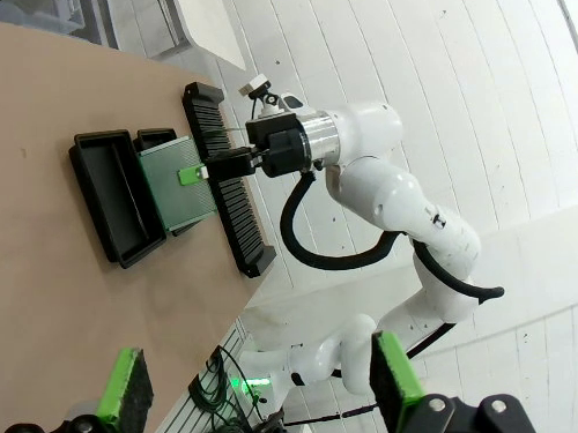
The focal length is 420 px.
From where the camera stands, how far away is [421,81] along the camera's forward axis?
1977mm

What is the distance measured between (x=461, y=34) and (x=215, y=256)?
1.796 meters

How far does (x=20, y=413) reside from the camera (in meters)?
0.318

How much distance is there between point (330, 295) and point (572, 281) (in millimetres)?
1359

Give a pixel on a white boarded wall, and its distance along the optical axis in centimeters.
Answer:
(423,40), 194.6 centimeters

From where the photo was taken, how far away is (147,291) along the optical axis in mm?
606

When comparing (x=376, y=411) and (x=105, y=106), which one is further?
(x=376, y=411)

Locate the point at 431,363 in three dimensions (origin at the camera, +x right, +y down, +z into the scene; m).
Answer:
(0.812, 0.825, 2.178)

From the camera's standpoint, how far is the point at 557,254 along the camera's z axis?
1.901 meters

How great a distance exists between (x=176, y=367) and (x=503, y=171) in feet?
6.273

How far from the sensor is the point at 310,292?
7.244 feet

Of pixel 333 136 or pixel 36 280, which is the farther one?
pixel 333 136

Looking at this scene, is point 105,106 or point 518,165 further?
point 518,165

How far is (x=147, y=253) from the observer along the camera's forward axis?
0.594 meters

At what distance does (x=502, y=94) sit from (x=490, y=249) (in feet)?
2.643

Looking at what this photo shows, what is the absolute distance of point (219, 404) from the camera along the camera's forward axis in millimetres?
952

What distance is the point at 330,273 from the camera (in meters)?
2.178

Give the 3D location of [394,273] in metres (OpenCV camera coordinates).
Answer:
(0.541, 0.287, 2.079)
